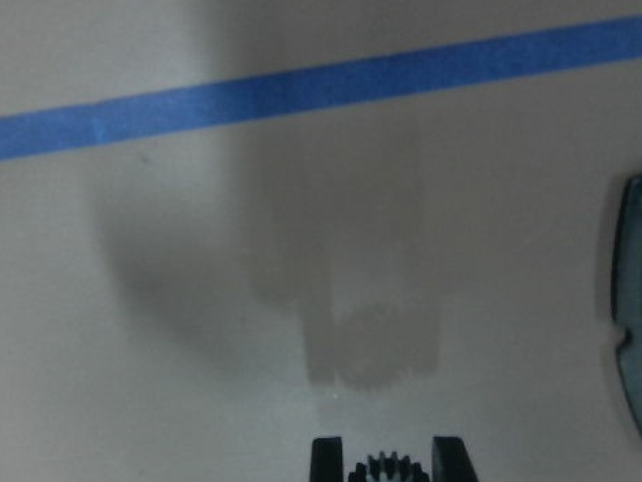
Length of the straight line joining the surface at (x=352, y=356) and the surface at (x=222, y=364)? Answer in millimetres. 36 mm
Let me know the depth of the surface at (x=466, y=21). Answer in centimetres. 15 cm
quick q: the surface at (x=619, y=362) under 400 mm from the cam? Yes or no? Yes
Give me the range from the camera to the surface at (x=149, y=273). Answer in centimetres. 17 cm
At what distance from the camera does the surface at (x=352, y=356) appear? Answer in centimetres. 18 cm
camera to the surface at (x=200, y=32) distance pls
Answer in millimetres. 148 mm
